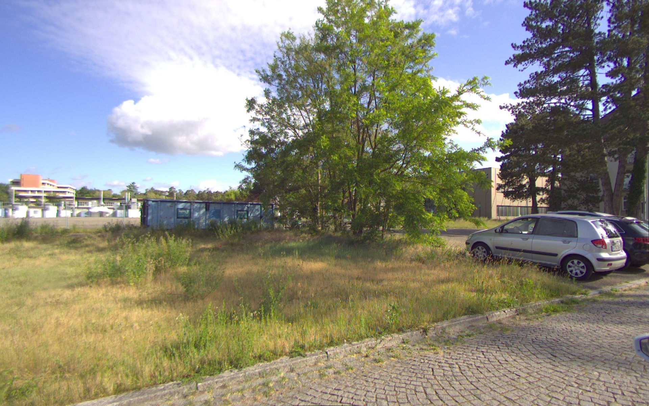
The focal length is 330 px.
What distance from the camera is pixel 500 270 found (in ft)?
22.7

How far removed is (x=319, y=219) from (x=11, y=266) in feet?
32.6

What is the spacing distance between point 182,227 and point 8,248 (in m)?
6.09

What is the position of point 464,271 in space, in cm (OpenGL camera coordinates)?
(329, -151, -793)

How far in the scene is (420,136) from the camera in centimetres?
1043

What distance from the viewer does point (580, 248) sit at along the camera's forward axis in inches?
309

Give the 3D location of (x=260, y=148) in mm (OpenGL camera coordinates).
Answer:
(-2979, 2469, -14942)

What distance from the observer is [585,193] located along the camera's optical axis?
150 feet

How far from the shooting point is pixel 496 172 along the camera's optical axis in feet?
187

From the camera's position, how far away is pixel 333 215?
1591 cm

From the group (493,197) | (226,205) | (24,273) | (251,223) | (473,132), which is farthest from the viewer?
(493,197)

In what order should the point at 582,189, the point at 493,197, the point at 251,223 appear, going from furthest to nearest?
the point at 493,197 > the point at 582,189 > the point at 251,223

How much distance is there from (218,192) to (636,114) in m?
25.1

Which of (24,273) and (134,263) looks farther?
(24,273)

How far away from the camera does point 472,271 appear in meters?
7.53

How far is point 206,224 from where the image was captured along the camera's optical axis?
53.6 ft

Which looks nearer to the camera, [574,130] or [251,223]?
[251,223]

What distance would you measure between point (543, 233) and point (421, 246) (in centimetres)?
317

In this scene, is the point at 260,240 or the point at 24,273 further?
the point at 260,240

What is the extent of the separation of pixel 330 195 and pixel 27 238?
11.5 metres

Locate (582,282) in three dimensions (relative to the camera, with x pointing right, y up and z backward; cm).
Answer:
(580, -167, -754)

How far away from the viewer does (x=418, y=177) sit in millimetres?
11222

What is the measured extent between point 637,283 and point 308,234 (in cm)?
1002
